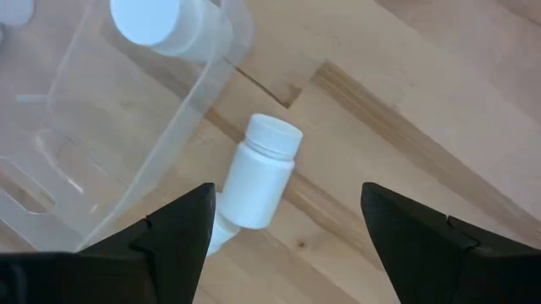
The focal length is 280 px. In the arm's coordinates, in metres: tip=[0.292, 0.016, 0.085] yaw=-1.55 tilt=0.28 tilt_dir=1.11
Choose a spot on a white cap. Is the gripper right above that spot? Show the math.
White cap: pixel (273, 136)
Going straight down, the gripper lands at: (317, 146)
Offset right in the picture ≈ -0.024 m
Offset up in the picture ≈ 0.013 m
Picture right, in the arm's axes = (cos(yaw), sin(yaw)) = (cos(-1.55), sin(-1.55)) = (0.021, -1.000)
Picture up, in the arm's axes = (-sin(yaw), cos(yaw)) = (1.000, 0.021)
Move = offset right · picture right + offset up · picture up = -0.024 · (0.021, -1.000) + 0.013 · (1.000, 0.021) = (0.012, 0.024) m
New position = tip + move = (0.292, 0.016) + (0.012, 0.024) = (0.304, 0.040) m
Length of the move = √(0.012² + 0.024²) = 0.027 m
Lined up (within 0.02 m)? 0.027 ≥ 0.02, so no
